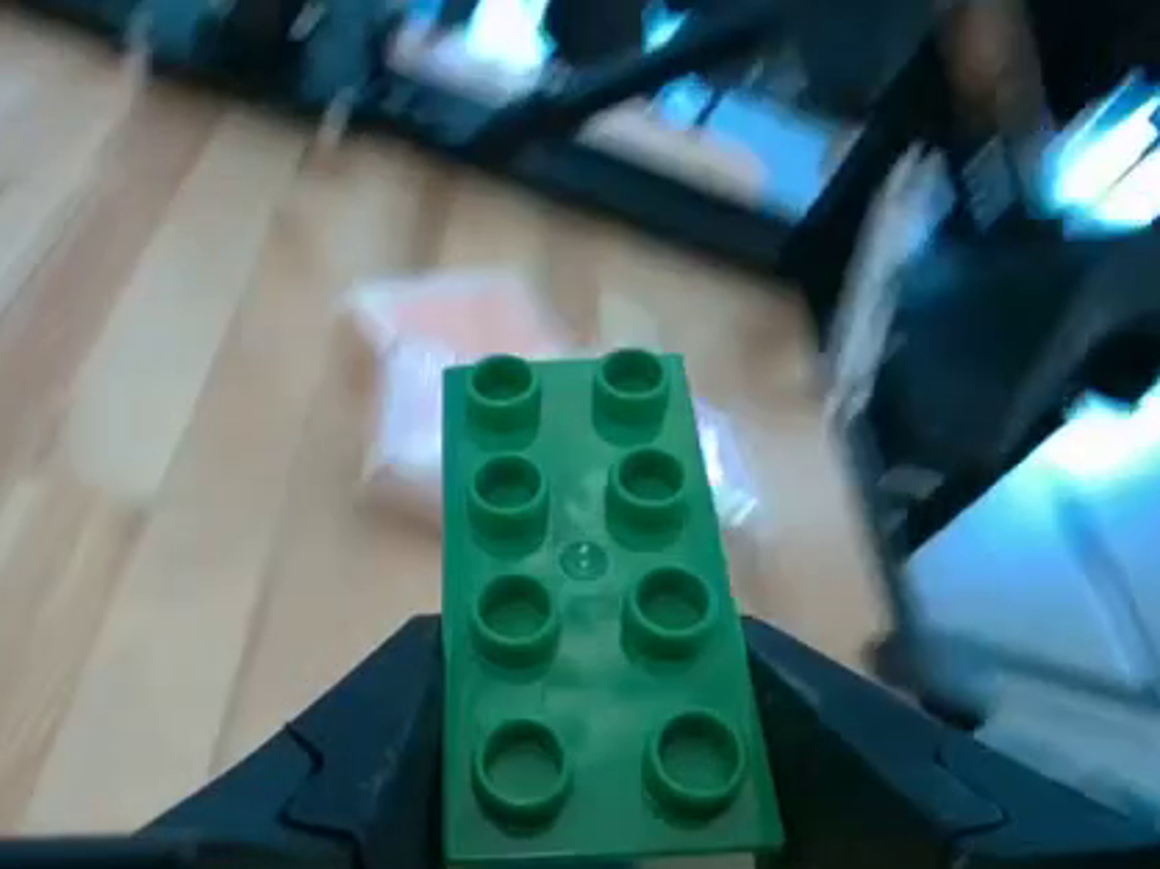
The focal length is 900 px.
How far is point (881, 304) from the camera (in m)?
0.514
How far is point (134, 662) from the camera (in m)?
0.277
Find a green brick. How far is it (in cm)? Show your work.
Location: (598, 595)
Endpoints: (439, 639), (741, 620)
Size in the image = sqrt((741 - 439)^2 + (639 - 620)^2) = 303 px
True size: about 3.2 cm
Distance = focal length * true size / size in the image = 900 * 3.2 / 303 = 9.5 cm
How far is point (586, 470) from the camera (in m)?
0.107
